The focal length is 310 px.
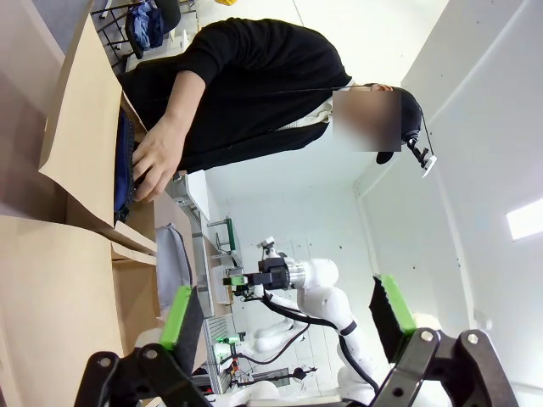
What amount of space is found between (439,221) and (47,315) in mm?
2980

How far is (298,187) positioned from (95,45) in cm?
380.8

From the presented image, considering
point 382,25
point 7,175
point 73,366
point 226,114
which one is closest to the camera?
point 73,366

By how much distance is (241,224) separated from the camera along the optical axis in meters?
3.97

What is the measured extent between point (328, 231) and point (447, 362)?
399.8 centimetres

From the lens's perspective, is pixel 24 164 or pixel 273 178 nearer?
pixel 24 164

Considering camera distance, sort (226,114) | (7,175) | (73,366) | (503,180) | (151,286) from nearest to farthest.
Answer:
(73,366)
(7,175)
(151,286)
(226,114)
(503,180)

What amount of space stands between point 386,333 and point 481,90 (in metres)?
2.59

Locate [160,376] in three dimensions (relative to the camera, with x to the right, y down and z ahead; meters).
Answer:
(-0.036, 0.054, 0.085)

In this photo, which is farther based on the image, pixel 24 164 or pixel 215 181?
pixel 215 181

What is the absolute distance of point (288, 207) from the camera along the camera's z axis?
408.8 centimetres

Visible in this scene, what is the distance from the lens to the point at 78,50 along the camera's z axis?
261mm

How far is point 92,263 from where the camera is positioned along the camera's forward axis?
302mm

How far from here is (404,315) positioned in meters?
0.11

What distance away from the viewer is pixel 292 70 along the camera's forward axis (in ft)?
2.22

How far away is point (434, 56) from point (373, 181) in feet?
6.10

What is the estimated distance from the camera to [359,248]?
3963mm

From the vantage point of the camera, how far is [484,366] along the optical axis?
0.239ft

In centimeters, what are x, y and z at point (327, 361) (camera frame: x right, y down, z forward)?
(65.4, 177.8, 322.3)

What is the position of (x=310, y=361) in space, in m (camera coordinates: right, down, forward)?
(0.443, 1.757, 3.207)

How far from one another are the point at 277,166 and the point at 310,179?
1.858ft

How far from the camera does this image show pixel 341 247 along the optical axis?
395.6cm

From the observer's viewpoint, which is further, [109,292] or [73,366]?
[109,292]
